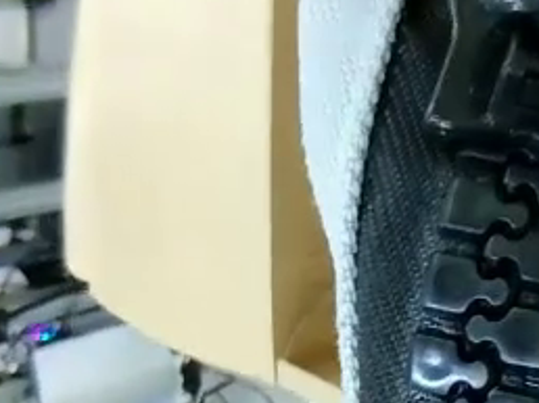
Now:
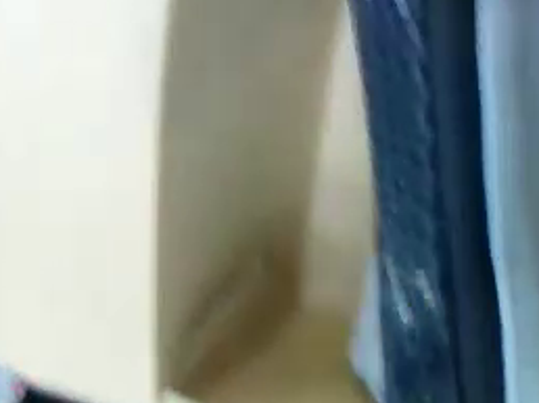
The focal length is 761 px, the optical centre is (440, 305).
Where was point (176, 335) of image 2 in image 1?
[282, 283]
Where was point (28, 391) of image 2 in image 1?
out of view
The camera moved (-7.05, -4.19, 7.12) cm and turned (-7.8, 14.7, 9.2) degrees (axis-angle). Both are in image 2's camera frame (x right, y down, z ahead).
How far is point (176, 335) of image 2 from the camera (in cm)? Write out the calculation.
Match in image 1: (282, 283)
Lens distortion: too large to triangulate
Depth by eye ≈ 21.5 cm
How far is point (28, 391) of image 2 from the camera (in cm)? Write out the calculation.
Match in image 1: out of view, so can't triangulate
Depth by eye ≈ 198.8 cm
